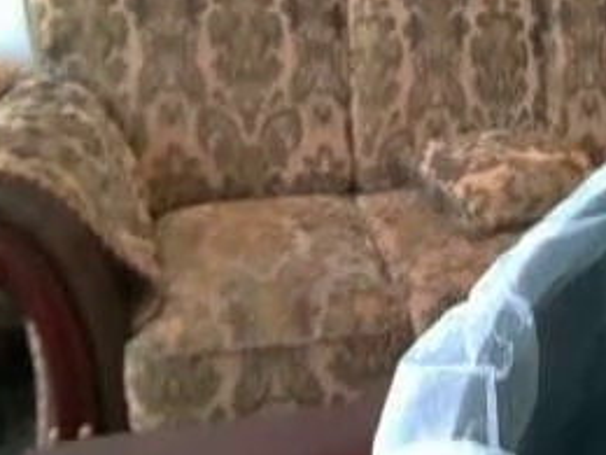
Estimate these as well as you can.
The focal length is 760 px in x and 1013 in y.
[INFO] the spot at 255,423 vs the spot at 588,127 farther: spot at 588,127
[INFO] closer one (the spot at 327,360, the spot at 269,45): spot at 327,360
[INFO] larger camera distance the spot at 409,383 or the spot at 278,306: spot at 278,306
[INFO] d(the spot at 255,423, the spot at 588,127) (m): 1.42
